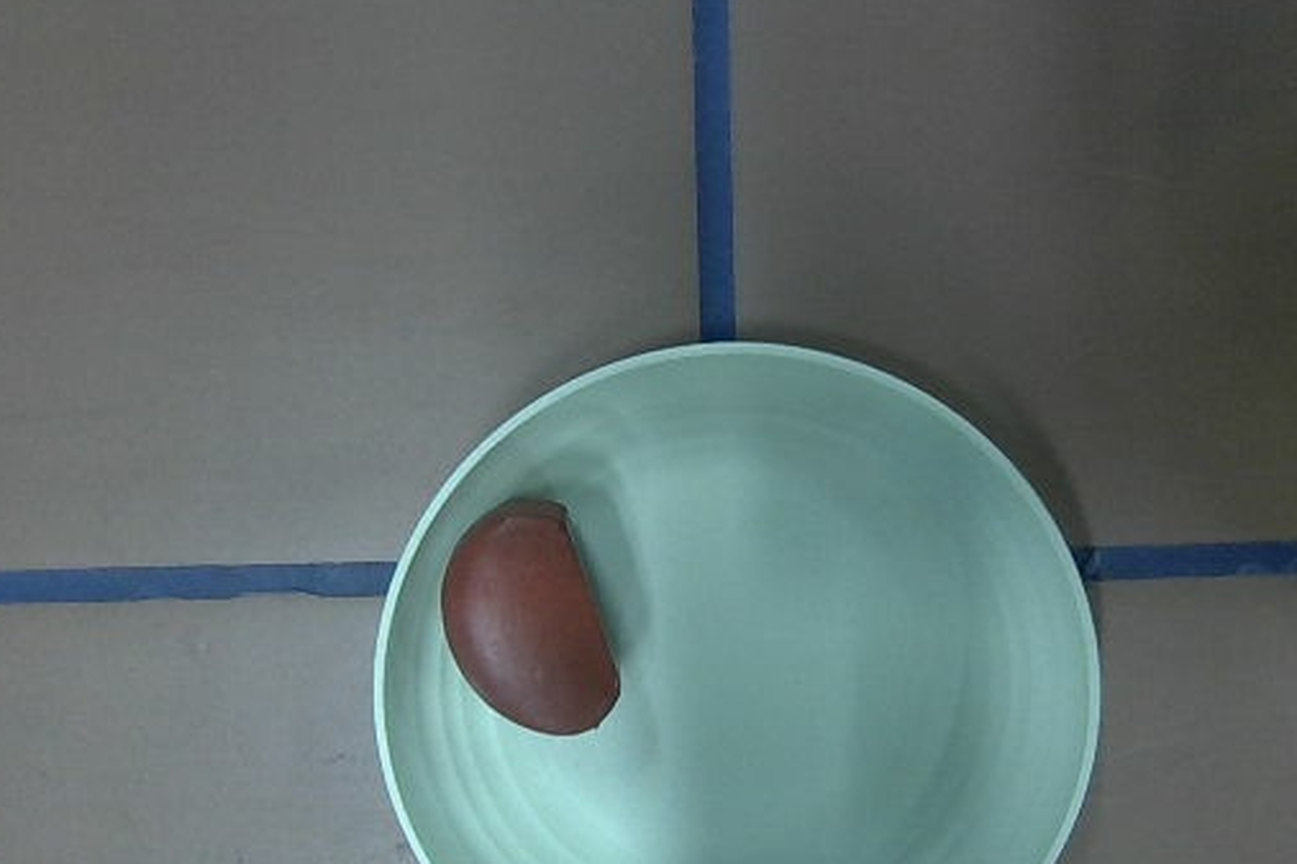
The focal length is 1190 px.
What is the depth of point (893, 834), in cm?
35.5
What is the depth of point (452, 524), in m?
0.33
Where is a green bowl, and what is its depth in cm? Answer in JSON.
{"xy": [824, 793], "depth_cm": 35.4}
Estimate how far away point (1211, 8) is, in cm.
32.2
